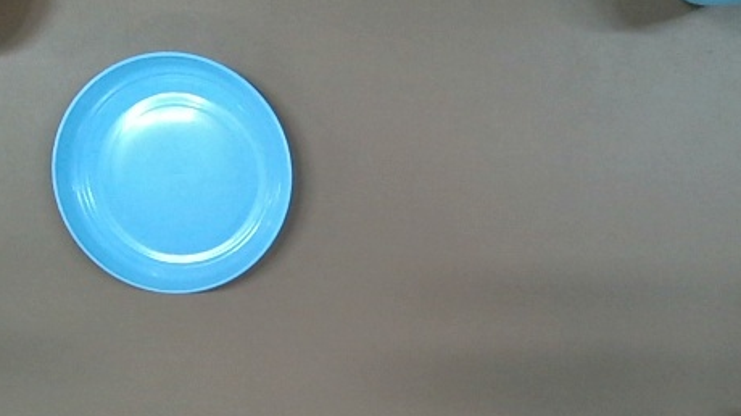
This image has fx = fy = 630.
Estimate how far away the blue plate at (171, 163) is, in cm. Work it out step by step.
Actual size: about 20.0 cm
Edge pixels: (171, 54), (171, 292)
Size in the image = 292 - 54 = 238 px
Depth = focal length * actual size / size in the image = 630 * 20.0 / 238 = 52.9 cm
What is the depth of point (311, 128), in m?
0.533
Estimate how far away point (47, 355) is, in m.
0.568
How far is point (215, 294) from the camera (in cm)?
55.8
